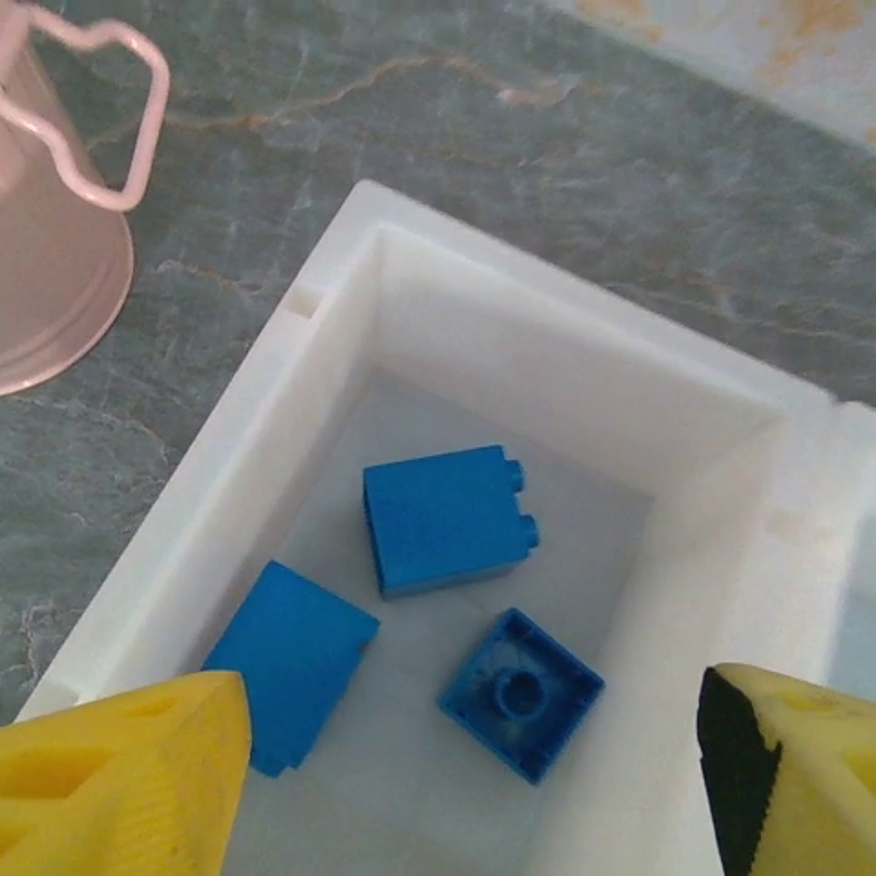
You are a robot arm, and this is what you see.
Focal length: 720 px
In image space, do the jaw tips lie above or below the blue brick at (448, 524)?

below

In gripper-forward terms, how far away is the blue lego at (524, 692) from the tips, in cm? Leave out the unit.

7

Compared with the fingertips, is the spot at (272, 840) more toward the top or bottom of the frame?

bottom

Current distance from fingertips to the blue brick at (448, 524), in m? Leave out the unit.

0.09

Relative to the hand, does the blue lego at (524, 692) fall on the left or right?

right

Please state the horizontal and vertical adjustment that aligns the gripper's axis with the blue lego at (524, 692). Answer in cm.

2 right, then 7 down

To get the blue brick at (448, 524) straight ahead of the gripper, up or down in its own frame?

down

